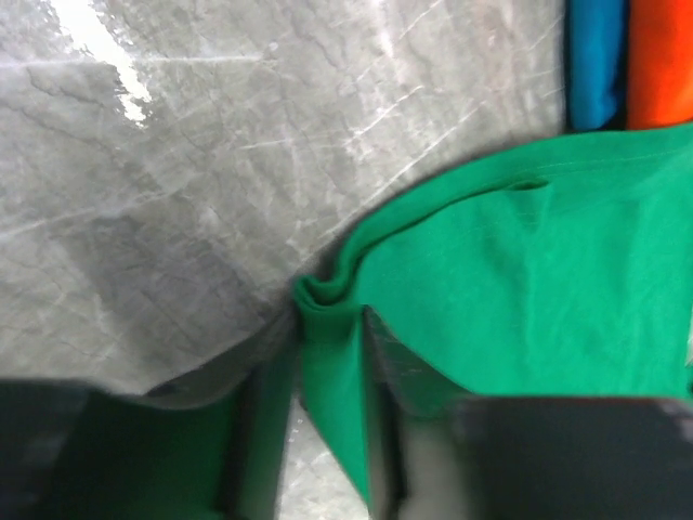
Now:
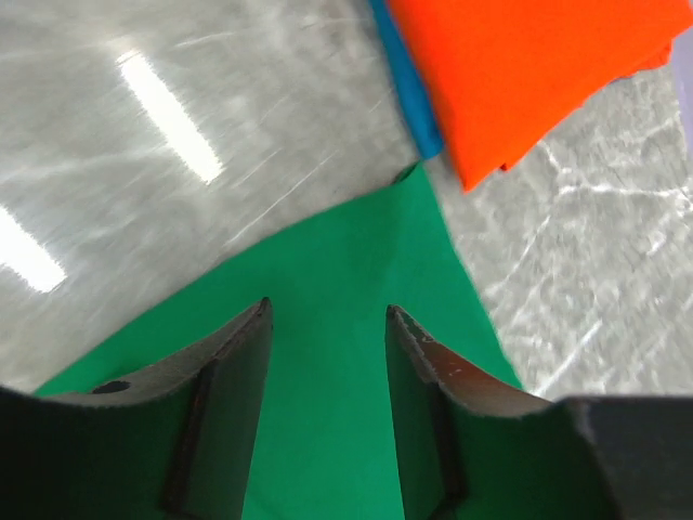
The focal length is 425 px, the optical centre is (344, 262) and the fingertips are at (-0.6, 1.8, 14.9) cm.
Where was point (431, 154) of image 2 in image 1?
[596, 123]
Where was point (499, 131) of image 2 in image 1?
out of view
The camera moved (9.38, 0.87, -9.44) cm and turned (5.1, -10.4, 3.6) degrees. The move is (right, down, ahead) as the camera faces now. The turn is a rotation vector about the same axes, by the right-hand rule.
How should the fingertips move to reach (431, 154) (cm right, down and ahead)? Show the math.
Same point in image 1: (596, 123)
Lens distortion: small
With the camera's turn undone = (596, 123) rotated by (-5.1, 10.4, -3.6) degrees = (695, 129)
Disparity in x = 695 - 431 = 264 px
Pixels from centre = 695 - 344 = 351 px
Depth = (focal length × move right - pixels from centre × move ahead) / disparity = (425 × 9.38 - 351 × (-9.44)) / 264 = (3986.5 - (-3313.44)) / 264 = 7299.94 / 264 = 27.7 cm
Right of the camera = (x - centre x) × depth / focal length = (431 - 344) × 27.7 / 425 = 5.7 cm
Down from the camera = (y - centre y) × depth / focal length = (154 - 262) × 27.7 / 425 = -7.0 cm
From the fingertips = (right, down, depth) - fingertips = (5.7, -7.0, 27.7) - (-0.6, 1.8, 14.9) = (6.3, -8.8, 12.8) cm
Would the fingertips close on that exact spot? no
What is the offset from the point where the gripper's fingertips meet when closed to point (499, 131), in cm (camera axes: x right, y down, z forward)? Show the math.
Same point in image 1: out of view, so can't triangulate
Estimated depth ≈ 25.4 cm
Right of the camera = (x - centre x) × depth / focal length = (499 - 344) × 25.4 / 425 = 9.3 cm
Down from the camera = (y - centre y) × depth / focal length = (131 - 262) × 25.4 / 425 = -7.8 cm
From the fingertips = (right, down, depth) - fingertips = (9.3, -7.8, 25.4) - (-0.6, 1.8, 14.9) = (9.9, -9.6, 10.5) cm
Would the fingertips close on that exact spot? no
